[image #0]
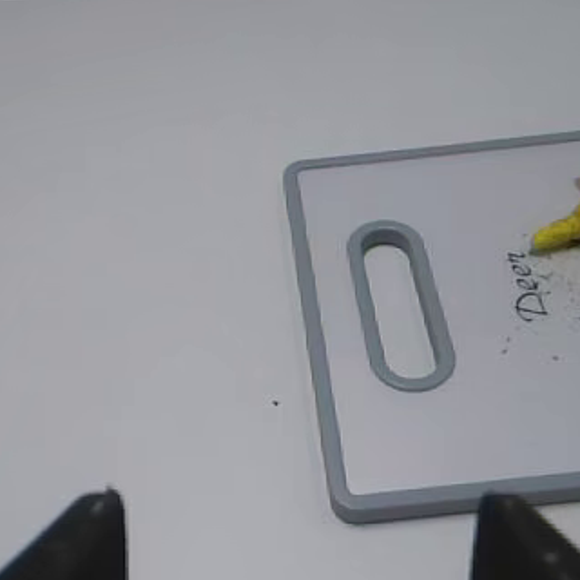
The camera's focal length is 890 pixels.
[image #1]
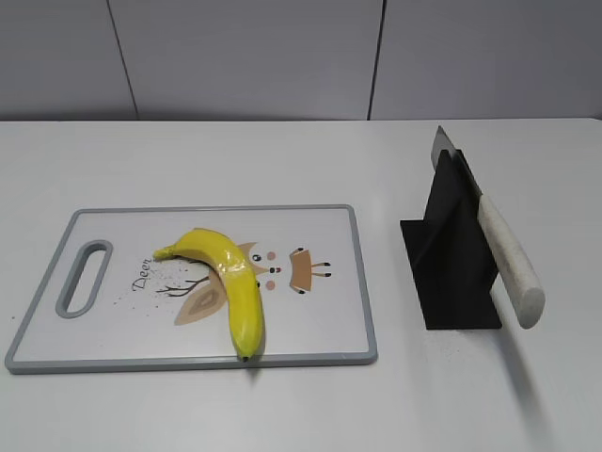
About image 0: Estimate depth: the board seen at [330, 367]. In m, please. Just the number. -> 0.424
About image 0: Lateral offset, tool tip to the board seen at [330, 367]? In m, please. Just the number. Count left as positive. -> -0.020
